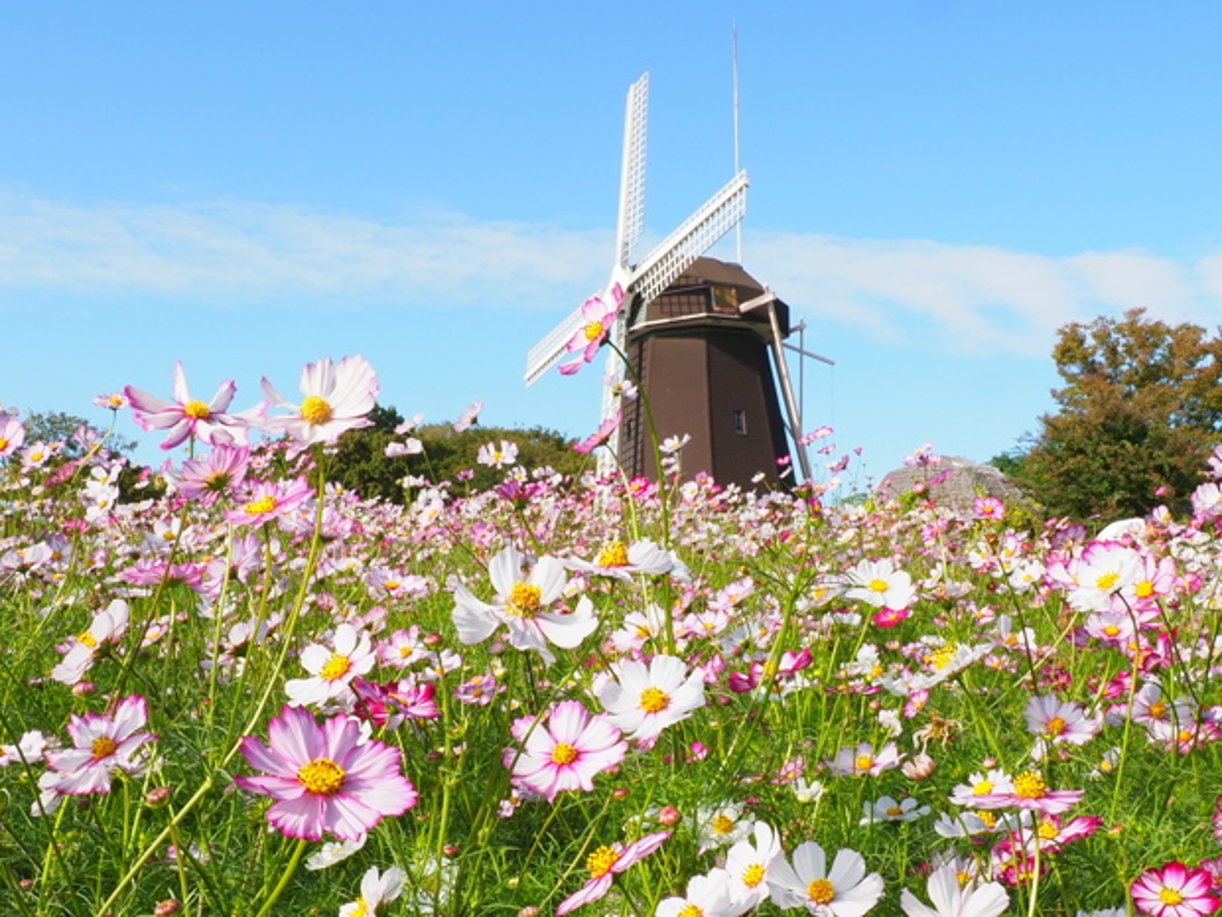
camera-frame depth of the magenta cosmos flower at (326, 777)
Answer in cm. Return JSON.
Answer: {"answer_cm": 65.1}
